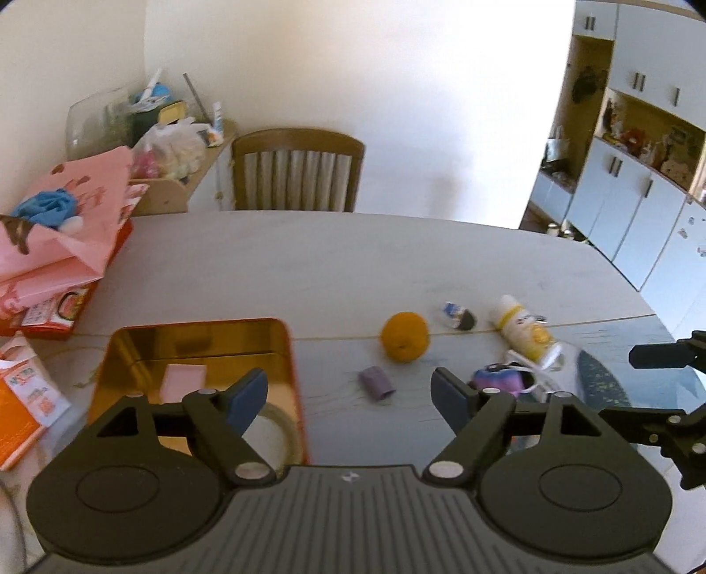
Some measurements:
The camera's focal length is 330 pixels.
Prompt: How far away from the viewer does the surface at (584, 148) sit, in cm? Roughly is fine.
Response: 221 cm

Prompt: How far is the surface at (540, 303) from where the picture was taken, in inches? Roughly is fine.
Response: 19 in

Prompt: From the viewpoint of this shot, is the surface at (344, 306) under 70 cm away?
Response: yes

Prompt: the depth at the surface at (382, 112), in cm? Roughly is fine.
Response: 105 cm

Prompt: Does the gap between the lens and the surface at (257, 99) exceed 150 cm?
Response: no

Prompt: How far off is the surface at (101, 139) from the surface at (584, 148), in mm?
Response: 3305 mm

